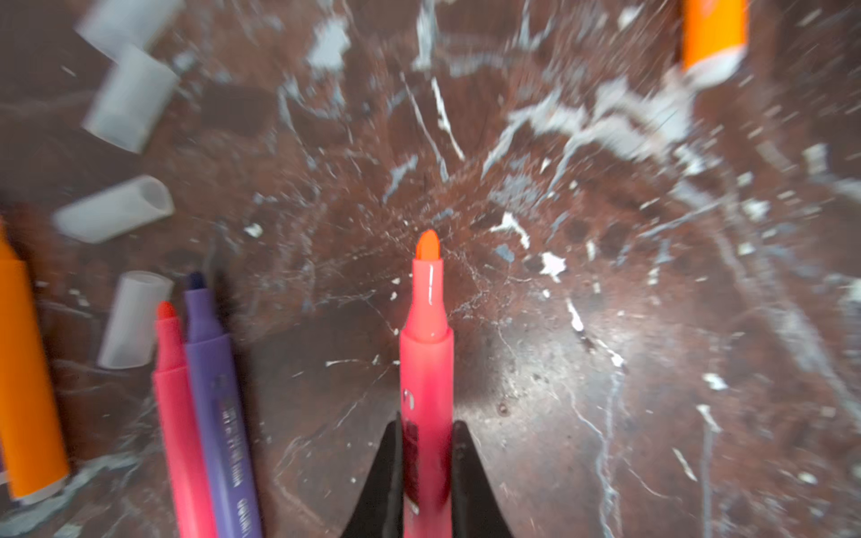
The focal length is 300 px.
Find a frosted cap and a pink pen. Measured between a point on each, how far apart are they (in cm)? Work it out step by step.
Frosted cap: at (145, 288), depth ≈ 12.3 cm
Pink pen: at (184, 453), depth ≈ 12.4 cm
Offset in the image plane ≈ 6.5 cm
Depth offset = 12.4 - 12.3 = 0.1 cm
Total distance = √(offset in the image plane² + depth offset²) = √(6.5² + 0.1²) = 6.5 cm
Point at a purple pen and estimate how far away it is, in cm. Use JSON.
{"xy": [219, 421], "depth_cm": 12.4}
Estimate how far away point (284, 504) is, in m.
0.138
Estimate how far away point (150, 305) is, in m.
0.125
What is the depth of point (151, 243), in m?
0.132
